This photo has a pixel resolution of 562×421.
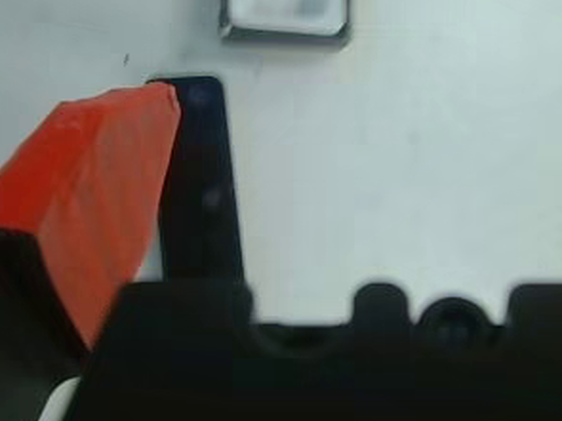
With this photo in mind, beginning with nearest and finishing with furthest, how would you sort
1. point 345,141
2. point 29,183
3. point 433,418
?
point 433,418, point 29,183, point 345,141

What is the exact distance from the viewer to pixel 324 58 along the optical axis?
219 mm

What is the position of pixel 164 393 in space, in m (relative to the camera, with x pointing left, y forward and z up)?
(0.010, 0.055, -0.016)

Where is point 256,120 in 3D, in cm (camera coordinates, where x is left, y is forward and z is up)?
(0.9, 21.7, 3.4)

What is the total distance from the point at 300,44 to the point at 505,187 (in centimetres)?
10.7

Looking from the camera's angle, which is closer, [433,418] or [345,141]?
[433,418]

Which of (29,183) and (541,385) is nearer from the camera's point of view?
(541,385)

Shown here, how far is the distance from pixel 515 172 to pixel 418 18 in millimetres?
78

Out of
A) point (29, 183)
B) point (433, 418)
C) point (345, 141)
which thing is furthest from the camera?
point (345, 141)

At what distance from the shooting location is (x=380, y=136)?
22.4cm

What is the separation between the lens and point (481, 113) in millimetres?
229

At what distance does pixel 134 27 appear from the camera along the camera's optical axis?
0.210 meters

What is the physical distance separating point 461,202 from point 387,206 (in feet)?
0.108

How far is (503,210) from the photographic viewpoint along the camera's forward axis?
233mm

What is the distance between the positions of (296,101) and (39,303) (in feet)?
0.490

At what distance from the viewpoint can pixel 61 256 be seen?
84 mm

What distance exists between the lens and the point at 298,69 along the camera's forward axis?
218mm

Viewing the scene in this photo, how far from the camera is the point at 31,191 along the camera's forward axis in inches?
3.28

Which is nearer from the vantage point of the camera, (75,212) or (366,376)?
(366,376)

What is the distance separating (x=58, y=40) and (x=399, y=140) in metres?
0.129

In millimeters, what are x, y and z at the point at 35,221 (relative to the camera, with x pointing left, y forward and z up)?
(31, 79, -1)

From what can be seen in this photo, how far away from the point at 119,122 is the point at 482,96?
17.4 cm

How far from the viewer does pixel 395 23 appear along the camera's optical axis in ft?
0.726
